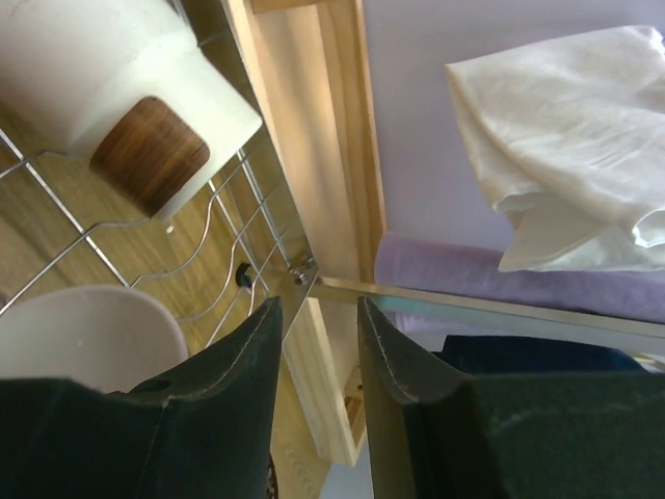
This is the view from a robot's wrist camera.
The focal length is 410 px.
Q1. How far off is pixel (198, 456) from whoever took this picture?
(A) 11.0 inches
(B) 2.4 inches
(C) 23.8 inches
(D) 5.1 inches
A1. (B)

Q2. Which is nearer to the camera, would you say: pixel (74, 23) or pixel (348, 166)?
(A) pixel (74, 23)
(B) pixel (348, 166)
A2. (A)

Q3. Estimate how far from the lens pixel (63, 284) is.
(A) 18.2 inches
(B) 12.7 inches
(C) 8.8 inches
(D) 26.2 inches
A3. (C)

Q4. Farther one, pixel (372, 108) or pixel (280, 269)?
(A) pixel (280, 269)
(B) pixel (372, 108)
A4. (B)

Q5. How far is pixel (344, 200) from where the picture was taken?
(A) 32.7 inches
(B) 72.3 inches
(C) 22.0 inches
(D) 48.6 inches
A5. (C)

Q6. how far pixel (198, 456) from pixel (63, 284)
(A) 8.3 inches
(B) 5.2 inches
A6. (A)

